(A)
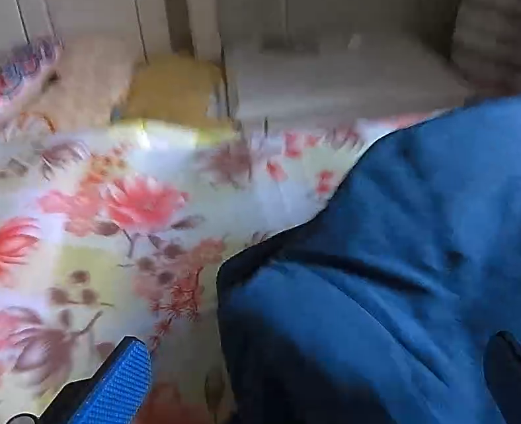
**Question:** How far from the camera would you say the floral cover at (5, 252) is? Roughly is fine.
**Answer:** 29 cm

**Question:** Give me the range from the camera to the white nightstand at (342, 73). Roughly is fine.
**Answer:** 86 cm

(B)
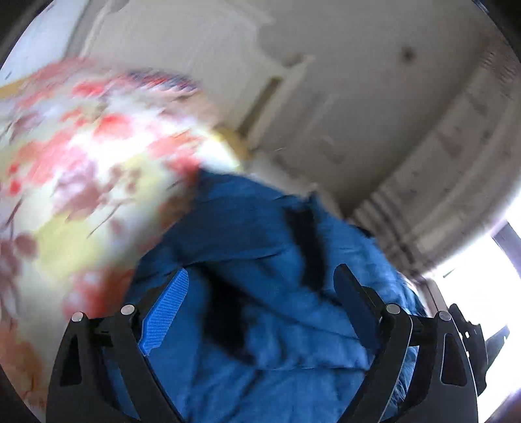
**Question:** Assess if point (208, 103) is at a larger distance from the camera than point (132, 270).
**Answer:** yes

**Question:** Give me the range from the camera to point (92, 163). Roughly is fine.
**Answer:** 14 cm

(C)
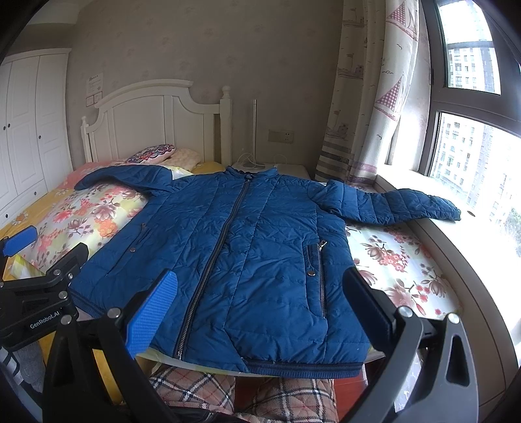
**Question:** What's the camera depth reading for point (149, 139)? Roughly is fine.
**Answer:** 135 cm

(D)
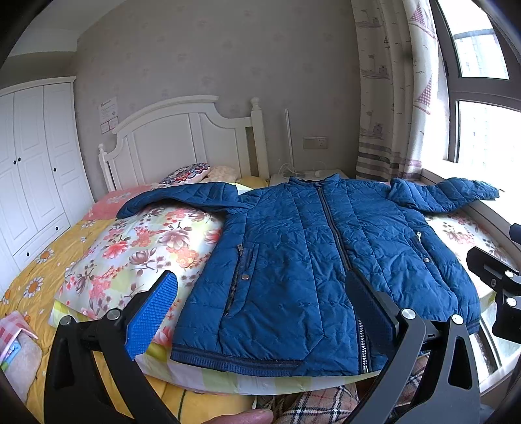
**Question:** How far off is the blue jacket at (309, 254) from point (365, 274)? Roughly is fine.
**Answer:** 11 cm

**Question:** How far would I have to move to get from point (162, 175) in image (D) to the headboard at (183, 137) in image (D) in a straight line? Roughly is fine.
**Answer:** 37 cm

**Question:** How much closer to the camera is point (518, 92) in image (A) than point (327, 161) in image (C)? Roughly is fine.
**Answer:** 27 cm

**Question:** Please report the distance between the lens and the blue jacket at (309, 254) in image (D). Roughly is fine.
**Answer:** 36 cm

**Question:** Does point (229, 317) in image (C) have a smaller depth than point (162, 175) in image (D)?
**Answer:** yes

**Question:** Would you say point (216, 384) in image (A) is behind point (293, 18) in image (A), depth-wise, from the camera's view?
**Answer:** no

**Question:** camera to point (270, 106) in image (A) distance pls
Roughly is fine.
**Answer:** 79 cm

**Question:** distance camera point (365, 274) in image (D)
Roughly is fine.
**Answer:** 29 cm

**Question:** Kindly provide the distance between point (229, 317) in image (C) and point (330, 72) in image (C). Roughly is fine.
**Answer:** 146 cm

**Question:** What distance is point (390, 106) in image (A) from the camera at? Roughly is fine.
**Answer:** 81 cm

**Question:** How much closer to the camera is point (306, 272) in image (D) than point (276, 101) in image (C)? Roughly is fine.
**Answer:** 90 cm

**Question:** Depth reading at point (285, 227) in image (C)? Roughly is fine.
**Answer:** 43 cm

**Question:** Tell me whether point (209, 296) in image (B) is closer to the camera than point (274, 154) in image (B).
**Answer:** yes

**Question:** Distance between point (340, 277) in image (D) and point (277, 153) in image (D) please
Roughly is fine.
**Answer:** 121 cm

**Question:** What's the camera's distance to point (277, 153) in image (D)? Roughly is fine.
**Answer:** 138 cm

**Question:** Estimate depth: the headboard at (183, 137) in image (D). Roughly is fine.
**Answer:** 134 cm

